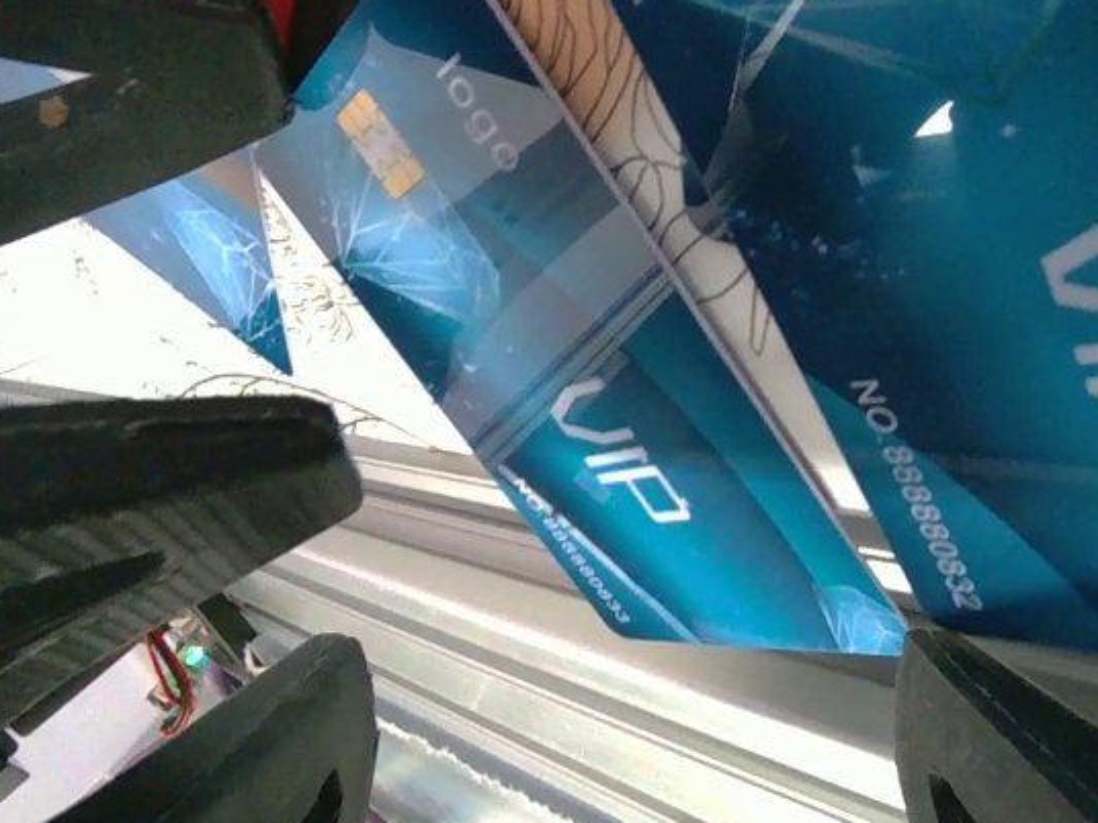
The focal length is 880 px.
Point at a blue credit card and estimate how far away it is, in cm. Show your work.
Pixel: (447, 187)
Edge pixels: (343, 32), (750, 646)
Apparent span = √((750 - 343)² + (646 - 32)²) = 737 px
Physical span ≈ 8.5 cm
Depth = focal length × physical span / apparent span = 880 × 8.5 / 737 = 10.1 cm
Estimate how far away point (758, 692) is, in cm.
11.9
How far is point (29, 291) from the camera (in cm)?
22.5
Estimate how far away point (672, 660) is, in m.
0.130
